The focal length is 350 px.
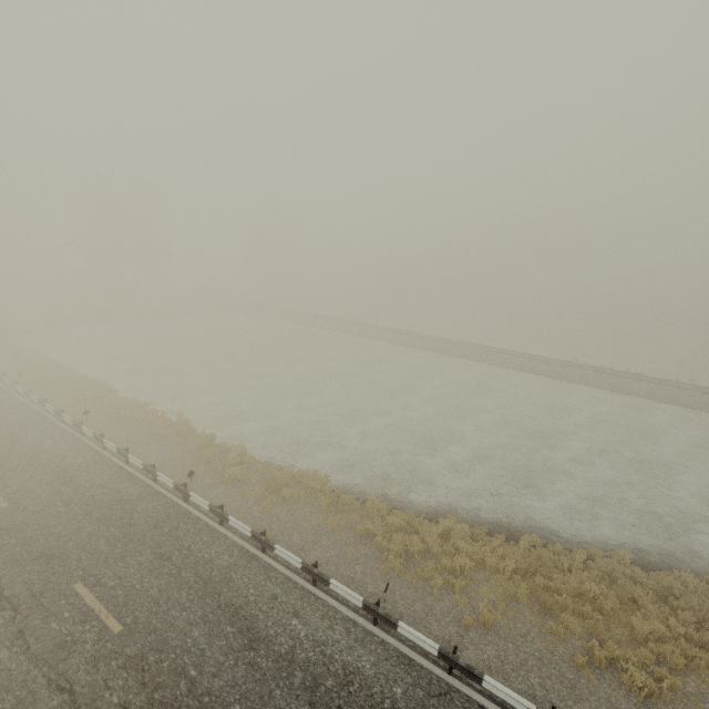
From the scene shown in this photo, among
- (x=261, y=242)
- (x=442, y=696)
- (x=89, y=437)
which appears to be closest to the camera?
(x=442, y=696)

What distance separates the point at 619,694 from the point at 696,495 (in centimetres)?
1323

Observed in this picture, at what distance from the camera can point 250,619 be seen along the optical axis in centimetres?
908

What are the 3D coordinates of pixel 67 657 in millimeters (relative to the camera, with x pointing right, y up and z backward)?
(-6468, -6817, -7977)

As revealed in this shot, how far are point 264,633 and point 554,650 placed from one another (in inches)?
291

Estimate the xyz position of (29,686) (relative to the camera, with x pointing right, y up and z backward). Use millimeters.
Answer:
(-6822, -6961, -7438)

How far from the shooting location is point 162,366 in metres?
29.3

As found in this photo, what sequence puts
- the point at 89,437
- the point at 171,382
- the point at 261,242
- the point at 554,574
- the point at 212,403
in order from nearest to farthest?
the point at 554,574 < the point at 89,437 < the point at 212,403 < the point at 171,382 < the point at 261,242

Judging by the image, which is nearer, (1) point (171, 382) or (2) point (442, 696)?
(2) point (442, 696)

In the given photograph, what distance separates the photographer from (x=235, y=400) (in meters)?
23.8

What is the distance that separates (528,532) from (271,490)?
10.00 meters

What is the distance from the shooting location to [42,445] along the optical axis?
52.0 ft

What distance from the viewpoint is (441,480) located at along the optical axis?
16.5 meters

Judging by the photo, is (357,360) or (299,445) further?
(357,360)

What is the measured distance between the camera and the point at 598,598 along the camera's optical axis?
34.9 feet

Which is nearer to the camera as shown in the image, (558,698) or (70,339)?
(558,698)

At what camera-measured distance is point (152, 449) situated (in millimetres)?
16594

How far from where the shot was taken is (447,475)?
16938 millimetres

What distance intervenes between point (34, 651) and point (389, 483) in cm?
1186

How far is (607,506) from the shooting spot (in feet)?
50.8
